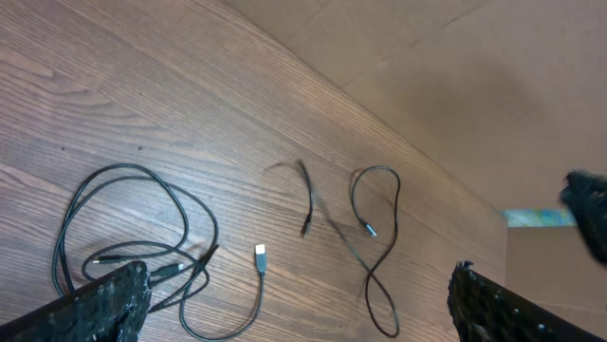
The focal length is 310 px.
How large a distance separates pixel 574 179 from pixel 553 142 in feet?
1.276

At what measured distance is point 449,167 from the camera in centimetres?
80.2

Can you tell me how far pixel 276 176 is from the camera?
529 mm

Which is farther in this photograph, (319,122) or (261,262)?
(319,122)

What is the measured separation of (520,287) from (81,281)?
40.59 inches

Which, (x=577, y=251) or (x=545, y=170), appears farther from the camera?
(x=577, y=251)

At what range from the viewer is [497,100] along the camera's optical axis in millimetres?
551

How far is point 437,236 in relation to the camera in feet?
2.485

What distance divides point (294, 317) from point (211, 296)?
14.8 cm

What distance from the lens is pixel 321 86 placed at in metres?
0.618

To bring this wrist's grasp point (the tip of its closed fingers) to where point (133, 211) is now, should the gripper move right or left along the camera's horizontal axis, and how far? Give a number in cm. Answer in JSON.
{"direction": "left", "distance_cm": 22.3}

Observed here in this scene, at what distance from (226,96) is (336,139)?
0.759 ft

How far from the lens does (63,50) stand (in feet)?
1.262

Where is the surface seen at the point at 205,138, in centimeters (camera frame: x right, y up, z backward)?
(-15.1, 5.1, -46.9)

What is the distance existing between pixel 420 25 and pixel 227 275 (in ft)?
1.561

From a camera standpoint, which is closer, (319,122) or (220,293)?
(220,293)

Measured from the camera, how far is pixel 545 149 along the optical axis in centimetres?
62.8

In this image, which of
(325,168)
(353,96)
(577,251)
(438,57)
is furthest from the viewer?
(577,251)

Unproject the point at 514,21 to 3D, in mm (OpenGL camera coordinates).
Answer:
(289, 206, -420)

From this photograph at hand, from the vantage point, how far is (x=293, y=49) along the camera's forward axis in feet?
1.926

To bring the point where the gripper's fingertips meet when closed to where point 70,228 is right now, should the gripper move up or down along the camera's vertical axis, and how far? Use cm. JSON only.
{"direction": "down", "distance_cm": 3.4}

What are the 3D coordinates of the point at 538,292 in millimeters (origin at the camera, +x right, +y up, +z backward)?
(636, -328, -830)

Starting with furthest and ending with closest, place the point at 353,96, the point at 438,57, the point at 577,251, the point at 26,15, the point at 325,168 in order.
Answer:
the point at 577,251 → the point at 353,96 → the point at 325,168 → the point at 438,57 → the point at 26,15

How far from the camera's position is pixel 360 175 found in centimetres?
64.0

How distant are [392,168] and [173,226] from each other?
18.73 inches

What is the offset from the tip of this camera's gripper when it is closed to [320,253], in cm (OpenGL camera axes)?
(2.9, -11.3, -46.0)

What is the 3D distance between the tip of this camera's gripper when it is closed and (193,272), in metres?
0.384
